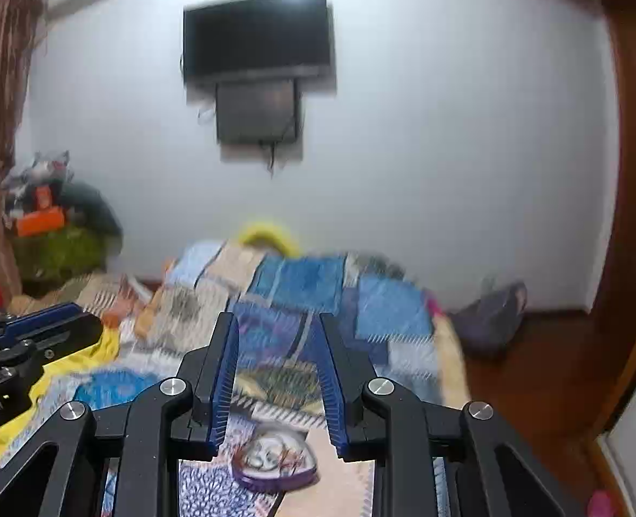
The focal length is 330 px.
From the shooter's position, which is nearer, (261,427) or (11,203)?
(261,427)

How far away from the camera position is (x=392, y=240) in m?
1.644

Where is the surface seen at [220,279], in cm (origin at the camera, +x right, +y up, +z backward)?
(-26.6, -5.7, -88.4)

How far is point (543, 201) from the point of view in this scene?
1.497 metres

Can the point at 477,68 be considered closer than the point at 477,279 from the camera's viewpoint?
Yes

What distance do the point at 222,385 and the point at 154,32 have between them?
1977 mm

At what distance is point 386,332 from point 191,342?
46.7 centimetres

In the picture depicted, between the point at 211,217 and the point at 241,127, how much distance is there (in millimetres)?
505

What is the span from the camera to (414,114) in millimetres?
1428

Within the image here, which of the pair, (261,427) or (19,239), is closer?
(261,427)

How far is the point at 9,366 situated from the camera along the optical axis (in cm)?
9.0

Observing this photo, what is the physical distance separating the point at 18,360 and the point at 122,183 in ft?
6.235

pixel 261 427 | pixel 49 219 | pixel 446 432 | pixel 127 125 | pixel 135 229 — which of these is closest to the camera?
pixel 446 432

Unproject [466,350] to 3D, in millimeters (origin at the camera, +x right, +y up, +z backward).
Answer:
(715, -437, -1434)

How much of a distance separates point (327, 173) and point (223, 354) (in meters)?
1.533

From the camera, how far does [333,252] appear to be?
169.0 centimetres

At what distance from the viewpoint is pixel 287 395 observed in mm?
478

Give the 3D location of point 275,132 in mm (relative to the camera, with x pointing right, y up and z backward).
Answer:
(-187, 574, -1442)

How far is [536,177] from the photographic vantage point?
57.43 inches

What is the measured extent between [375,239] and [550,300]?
1223 mm

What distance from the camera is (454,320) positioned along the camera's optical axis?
59.60 inches

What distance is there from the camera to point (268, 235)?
5.533 ft

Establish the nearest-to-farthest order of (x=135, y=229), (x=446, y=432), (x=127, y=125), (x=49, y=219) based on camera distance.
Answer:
(x=446, y=432) → (x=49, y=219) → (x=127, y=125) → (x=135, y=229)
